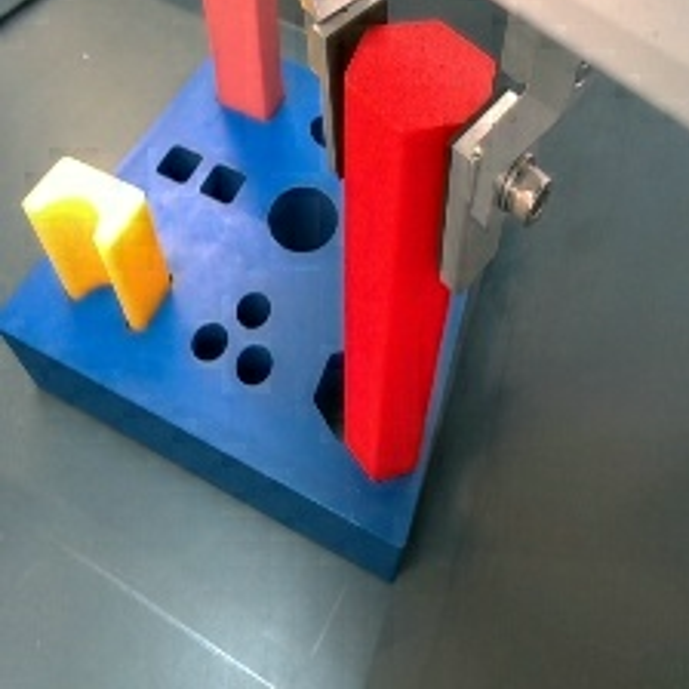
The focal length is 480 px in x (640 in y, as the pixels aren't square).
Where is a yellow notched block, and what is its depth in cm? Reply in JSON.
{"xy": [103, 241], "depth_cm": 21.5}
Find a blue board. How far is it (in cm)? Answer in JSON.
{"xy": [235, 379], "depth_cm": 24.5}
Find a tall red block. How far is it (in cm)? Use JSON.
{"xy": [407, 87], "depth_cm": 12.6}
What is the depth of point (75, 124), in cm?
39.2
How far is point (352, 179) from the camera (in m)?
0.14
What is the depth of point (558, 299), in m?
0.31
